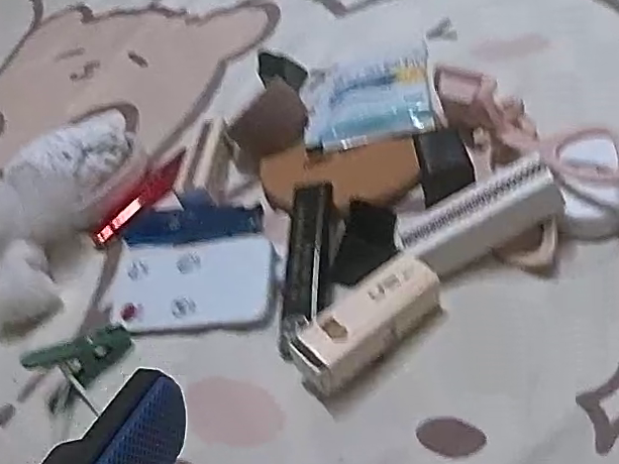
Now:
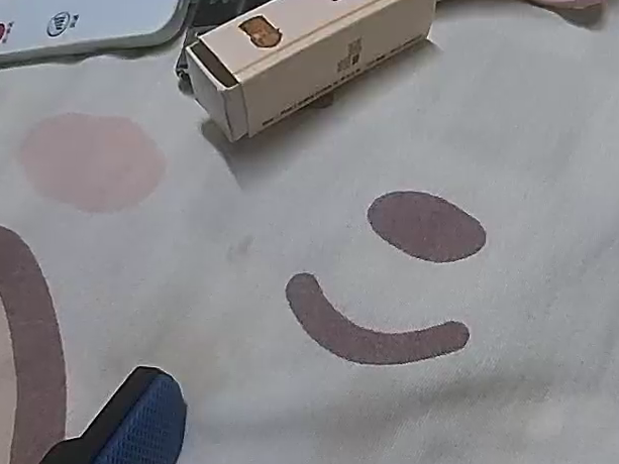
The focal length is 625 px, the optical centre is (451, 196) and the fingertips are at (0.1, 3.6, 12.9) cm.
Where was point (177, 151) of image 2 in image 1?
[290, 401]
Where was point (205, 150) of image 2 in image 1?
[308, 399]
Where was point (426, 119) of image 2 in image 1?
[444, 368]
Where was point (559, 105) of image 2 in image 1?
[528, 344]
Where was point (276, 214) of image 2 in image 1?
[360, 437]
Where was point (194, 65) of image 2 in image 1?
[294, 352]
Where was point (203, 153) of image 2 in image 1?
[307, 401]
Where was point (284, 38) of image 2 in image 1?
[349, 333]
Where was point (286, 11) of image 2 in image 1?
[347, 312]
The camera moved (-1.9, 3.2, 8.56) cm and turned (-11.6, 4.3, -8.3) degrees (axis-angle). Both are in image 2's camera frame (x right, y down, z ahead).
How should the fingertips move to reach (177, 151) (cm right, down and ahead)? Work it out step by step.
Same point in image 1: (290, 401)
Lens distortion: too large to triangulate
Depth by eye ≈ 13.5 cm
Right of the camera ≈ -6.4 cm
Down from the camera ≈ -1.1 cm
From the fingertips = (right, down, depth) - fingertips = (-6.4, -1.1, 13.5) - (0.1, 3.6, 12.9) = (-6.5, -4.7, 0.6) cm
Would the fingertips close on that exact spot? no
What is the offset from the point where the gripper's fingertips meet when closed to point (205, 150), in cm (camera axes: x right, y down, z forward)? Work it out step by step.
Same point in image 1: (308, 399)
Lens distortion: too large to triangulate
Depth by eye ≈ 13.5 cm
Right of the camera ≈ -5.6 cm
Down from the camera ≈ -1.1 cm
From the fingertips = (right, down, depth) - fingertips = (-5.6, -1.1, 13.5) - (0.1, 3.6, 12.9) = (-5.7, -4.7, 0.6) cm
Would the fingertips close on that exact spot? no
